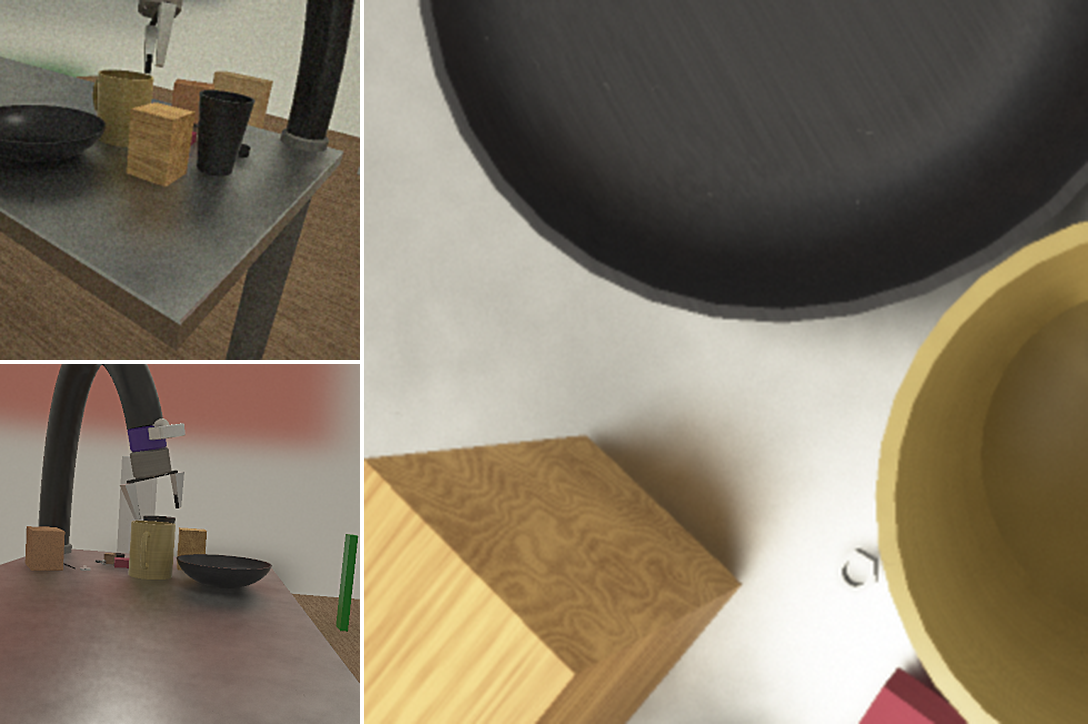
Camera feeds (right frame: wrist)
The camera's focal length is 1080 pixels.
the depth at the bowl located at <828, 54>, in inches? Around 10.6 in.
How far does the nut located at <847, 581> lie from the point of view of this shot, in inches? Around 10.5 in.
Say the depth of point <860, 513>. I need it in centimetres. Around 26.9 cm.
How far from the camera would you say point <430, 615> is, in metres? Around 0.209 m.
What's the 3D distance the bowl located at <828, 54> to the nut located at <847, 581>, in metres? Around 0.131 m.
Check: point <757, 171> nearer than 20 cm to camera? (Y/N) N.
